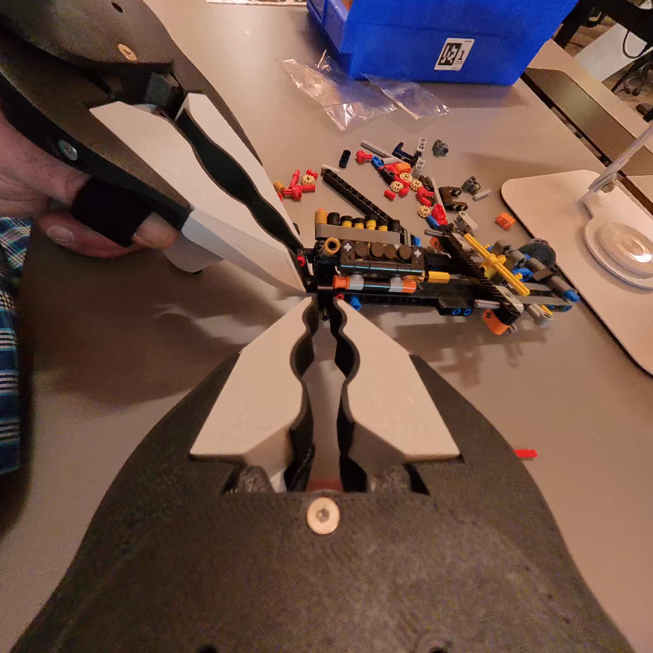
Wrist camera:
Prompt: Find the real distance, not the image one, between point column 537, row 211 and point column 461, row 429.
A) 589 mm
B) 304 mm
Response: B) 304 mm

Prompt: From the camera's point of view, which is nearer: point column 404, row 596 or point column 283, row 281?
A) point column 283, row 281
B) point column 404, row 596
Response: B) point column 404, row 596

Prompt: which one is more distant point column 537, row 211 or point column 146, row 371
A) point column 537, row 211
B) point column 146, row 371
Response: A) point column 537, row 211

Prompt: Say whether point column 123, row 192 sits closer to the lens than point column 461, row 429 does.
A) No
B) Yes
Response: A) No

Prompt: Range to point column 509, row 180?
A) 437 mm
B) 1006 mm
C) 288 mm
D) 663 mm
Response: C) 288 mm

Prompt: How distant is point column 146, row 371 from point column 404, row 596?
A) 32 mm
B) 55 mm
C) 162 mm
D) 95 mm
Response: C) 162 mm

